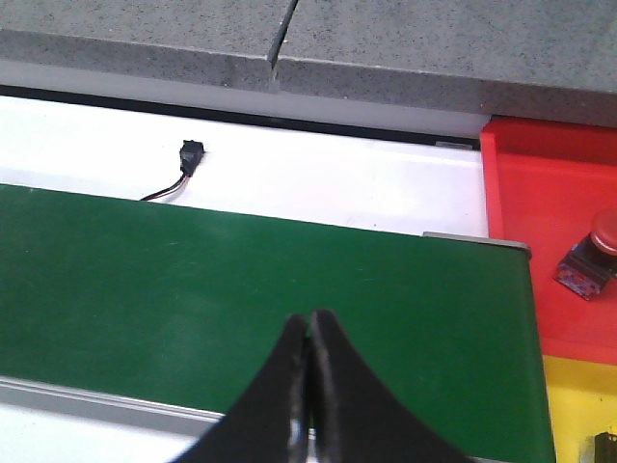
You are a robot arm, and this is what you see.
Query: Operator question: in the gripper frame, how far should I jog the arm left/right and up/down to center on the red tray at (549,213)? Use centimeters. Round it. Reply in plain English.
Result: The sideways and vertical offset from the gripper's axis to the red tray at (549,213) is 23 cm right and 8 cm down.
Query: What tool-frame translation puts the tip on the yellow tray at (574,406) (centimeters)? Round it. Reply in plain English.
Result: Go 19 cm right, 18 cm down and 18 cm forward.
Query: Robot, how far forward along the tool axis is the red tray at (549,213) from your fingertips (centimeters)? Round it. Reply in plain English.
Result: The red tray at (549,213) is 34 cm ahead.
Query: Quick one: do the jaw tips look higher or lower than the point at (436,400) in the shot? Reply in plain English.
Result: The jaw tips are higher in the shot.
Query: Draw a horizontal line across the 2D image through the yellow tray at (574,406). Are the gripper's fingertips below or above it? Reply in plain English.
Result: The gripper's fingertips appear above the yellow tray at (574,406) in the 2D image.
